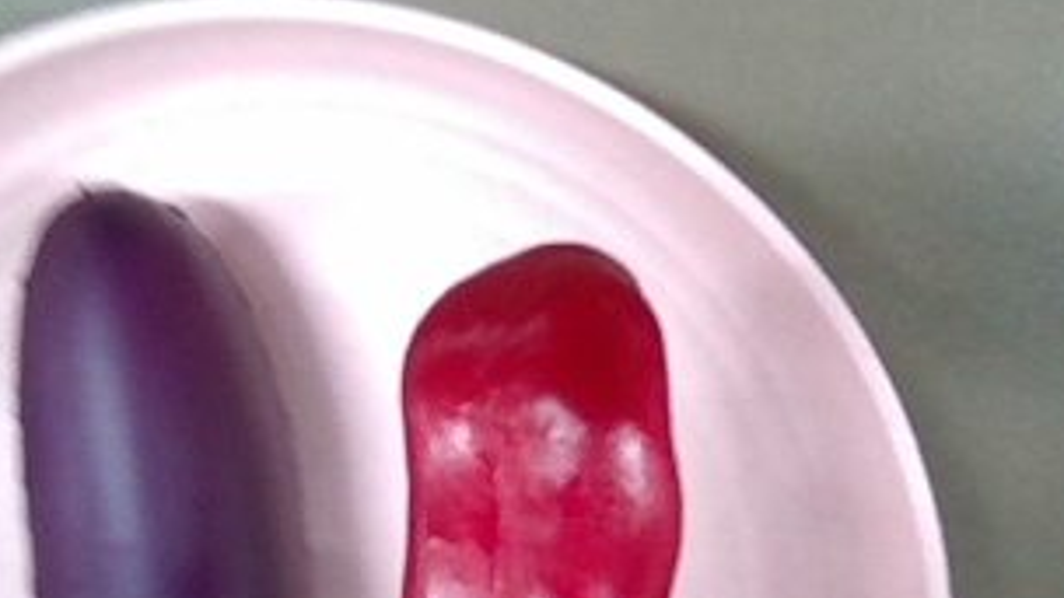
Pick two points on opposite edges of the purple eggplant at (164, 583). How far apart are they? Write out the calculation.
Real span ≈ 3.5 cm
Edge pixels: (32, 586), (288, 581)
Span in the image = √((288 - 32)² + (586 - 581)²) = 256 px
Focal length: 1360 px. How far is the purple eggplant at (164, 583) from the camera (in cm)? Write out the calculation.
Depth = focal length · real span / span in the image = 1360 · 3.5 / 256 = 18.6 cm
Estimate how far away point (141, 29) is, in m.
0.192
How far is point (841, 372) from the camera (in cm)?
19.6
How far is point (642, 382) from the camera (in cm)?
13.0
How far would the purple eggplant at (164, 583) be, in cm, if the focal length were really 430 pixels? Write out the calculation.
Depth = focal length · real span / span in the image = 430 · 3.5 / 256 = 5.9 cm
